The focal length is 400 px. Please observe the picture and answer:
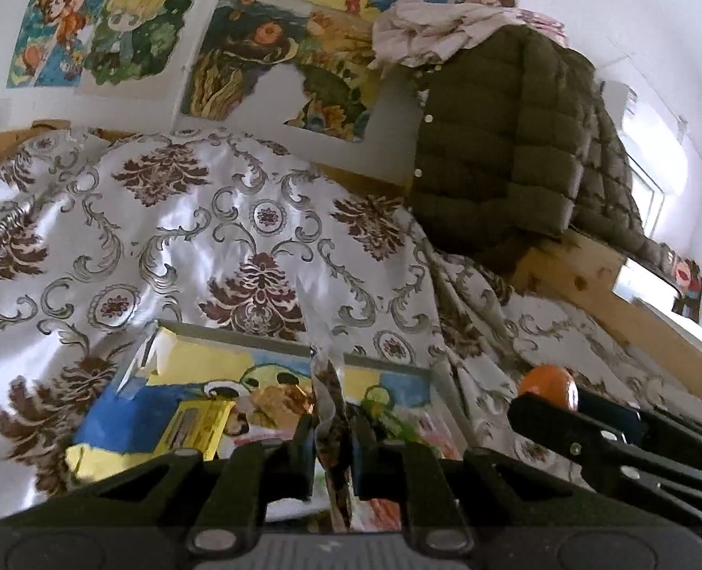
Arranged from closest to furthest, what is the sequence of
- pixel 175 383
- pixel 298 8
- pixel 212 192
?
pixel 175 383
pixel 212 192
pixel 298 8

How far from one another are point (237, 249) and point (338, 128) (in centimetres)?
67.5

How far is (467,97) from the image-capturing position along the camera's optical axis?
2.661 feet

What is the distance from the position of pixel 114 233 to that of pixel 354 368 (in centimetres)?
37.8

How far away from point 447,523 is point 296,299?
526 millimetres

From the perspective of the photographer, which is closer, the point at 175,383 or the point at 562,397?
the point at 562,397

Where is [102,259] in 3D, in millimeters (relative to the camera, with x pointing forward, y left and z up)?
(443, 325, 42)

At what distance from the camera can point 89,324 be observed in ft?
1.212

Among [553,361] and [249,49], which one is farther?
[249,49]

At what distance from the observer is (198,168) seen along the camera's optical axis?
2.062 ft

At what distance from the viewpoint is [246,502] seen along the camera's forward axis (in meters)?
0.066

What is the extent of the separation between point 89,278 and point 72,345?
118 mm

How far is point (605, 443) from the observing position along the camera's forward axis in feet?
0.348

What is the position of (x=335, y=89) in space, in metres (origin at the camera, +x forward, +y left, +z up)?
(1.045, 0.038, 0.572)

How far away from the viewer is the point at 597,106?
0.817 metres

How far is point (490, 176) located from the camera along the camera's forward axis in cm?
81.3

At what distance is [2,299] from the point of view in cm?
29.5

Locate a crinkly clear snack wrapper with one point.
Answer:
(325, 387)
